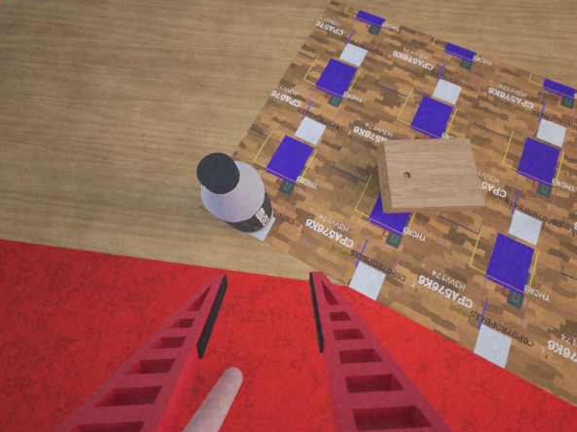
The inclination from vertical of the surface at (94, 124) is 90°.
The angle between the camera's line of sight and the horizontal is 77°.
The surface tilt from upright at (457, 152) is 90°.
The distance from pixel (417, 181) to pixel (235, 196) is 0.226 m.
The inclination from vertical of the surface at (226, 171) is 90°.
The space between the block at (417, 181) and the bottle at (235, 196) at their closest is 0.148 m.
